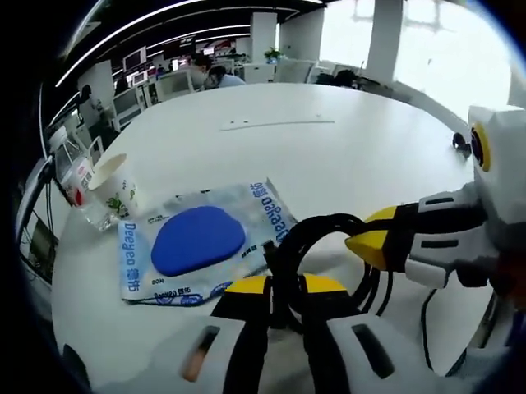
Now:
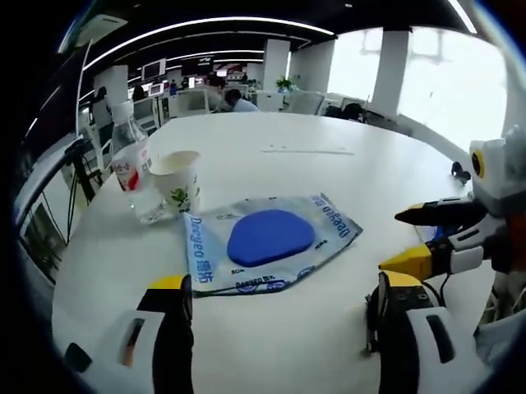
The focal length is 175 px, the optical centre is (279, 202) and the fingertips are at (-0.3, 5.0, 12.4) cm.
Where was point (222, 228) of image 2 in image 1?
[152, 233]
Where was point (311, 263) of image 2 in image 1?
[230, 278]
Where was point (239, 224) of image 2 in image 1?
[165, 228]
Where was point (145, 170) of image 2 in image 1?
[85, 185]
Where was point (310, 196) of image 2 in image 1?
[251, 184]
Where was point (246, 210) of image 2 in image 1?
[175, 209]
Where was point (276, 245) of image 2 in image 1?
[198, 251]
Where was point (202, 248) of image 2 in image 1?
[134, 255]
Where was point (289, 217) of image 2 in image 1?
[218, 216]
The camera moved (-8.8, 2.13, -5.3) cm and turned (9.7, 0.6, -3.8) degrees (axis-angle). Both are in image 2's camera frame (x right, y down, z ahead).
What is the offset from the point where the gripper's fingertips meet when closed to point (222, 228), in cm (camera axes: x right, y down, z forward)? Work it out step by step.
Match in image 1: (152, 233)
Lens distortion: too large to triangulate
Estimated depth ~ 21.3 cm
Right of the camera ~ -7.3 cm
Down from the camera ~ 3.3 cm
From the fingertips = (right, down, depth) - fingertips = (-7.3, 3.3, 21.3) - (-0.3, 5.0, 12.4) = (-7.0, -1.7, 8.9) cm
Between the fingers? no
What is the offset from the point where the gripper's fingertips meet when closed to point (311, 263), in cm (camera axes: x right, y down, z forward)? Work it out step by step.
Match in image 1: (230, 278)
Lens distortion: small
Without the rotation = (230, 278) rotated by (-9.7, -0.6, 3.8) degrees = (217, 313)
Disparity in x = 217 - 311 = -94 px
Pixels from centre = 217 - 279 = -62 px
Depth = (focal length * move right - pixels from centre * move ahead) / disparity = (175 * (-8.8) - (-62) * (-5.3)) / (-94) = (-1540 - 328.6) / (-94) = -1868.6 / (-94) = 19.9 cm
Right of the camera ~ 3.9 cm
Down from the camera ~ 7.4 cm
From the fingertips = (right, down, depth) - fingertips = (3.9, 7.4, 19.9) - (-0.3, 5.0, 12.4) = (4.2, 2.4, 7.5) cm
Between the fingers? no
